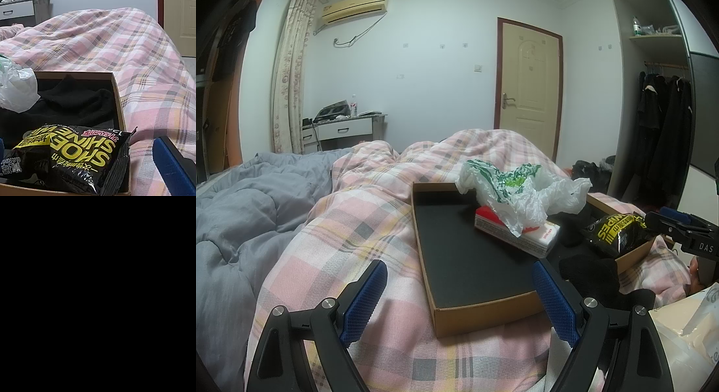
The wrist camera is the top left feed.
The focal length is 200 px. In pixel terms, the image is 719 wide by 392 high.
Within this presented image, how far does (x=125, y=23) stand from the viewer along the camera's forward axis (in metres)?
0.621

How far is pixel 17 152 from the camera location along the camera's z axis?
13.8 cm

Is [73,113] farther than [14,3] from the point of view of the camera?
No

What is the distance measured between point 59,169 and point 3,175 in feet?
0.186

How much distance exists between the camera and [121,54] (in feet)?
1.614

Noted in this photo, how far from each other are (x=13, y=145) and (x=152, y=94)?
18.6cm

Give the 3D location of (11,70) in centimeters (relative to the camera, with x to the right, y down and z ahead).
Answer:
(-9.4, -3.0, 19.8)

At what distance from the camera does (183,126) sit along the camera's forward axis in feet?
0.592

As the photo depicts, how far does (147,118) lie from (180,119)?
3.7 centimetres

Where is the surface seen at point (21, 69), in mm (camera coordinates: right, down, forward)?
(-94, -35, 225)

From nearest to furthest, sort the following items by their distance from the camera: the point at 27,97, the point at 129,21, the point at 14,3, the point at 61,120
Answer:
the point at 27,97 → the point at 61,120 → the point at 129,21 → the point at 14,3

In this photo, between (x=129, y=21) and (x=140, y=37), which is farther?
(x=129, y=21)

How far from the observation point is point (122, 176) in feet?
0.398

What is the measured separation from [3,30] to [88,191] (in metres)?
0.721

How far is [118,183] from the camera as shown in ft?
0.378

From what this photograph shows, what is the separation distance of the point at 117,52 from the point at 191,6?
1905 millimetres

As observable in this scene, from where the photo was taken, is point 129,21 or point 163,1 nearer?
point 129,21

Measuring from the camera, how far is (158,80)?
0.343 meters

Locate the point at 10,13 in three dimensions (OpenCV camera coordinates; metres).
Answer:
(-0.850, -0.836, 1.668)

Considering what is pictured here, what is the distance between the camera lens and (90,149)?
0.433 feet

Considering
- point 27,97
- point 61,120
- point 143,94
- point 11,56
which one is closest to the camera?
point 27,97

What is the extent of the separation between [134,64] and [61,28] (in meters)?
0.259

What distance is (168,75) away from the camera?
419 mm
